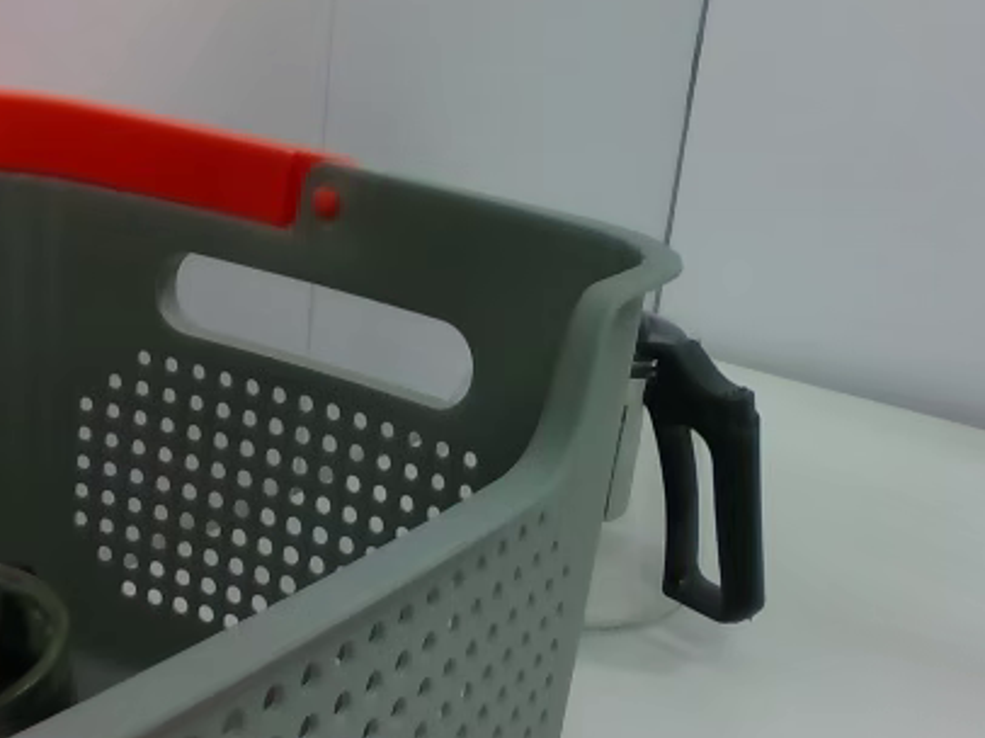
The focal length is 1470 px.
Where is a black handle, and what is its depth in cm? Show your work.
Position in the image: (692, 394)
Opposite edges: (693, 341), (723, 623)
Apparent size = sqrt((723 - 693)**2 + (623 - 341)**2) = 284 px
Real size ~ 11.0 cm
Distance = focal length * real size / apparent size = 1470 * 11.0 / 284 = 56.9 cm
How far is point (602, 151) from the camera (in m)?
0.888
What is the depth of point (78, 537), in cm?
49.4
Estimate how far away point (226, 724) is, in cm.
23.6
